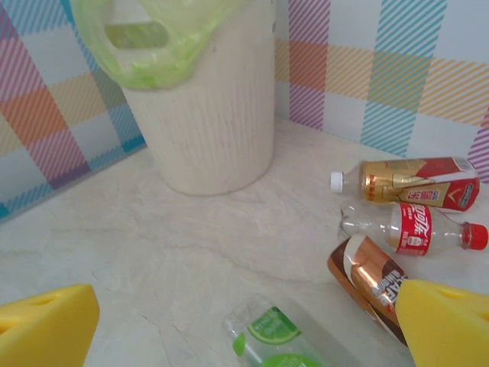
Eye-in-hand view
To be level with the red bottle seen at (416, 228), the gripper must still advance 8 inches.
The distance from the fingertips to the gold bottle seen at (412, 184) is 15 inches.
My fingers reach the green bottle seen at (271, 336) once I move 1 inch to the right, 6 inches down and 4 inches forward.
In this image, the brown bottle seen at (374, 284) sits on the gripper's right.
Seen from the wrist camera, the red bottle seen at (416, 228) is offset from the fingertips by 8 inches to the right.
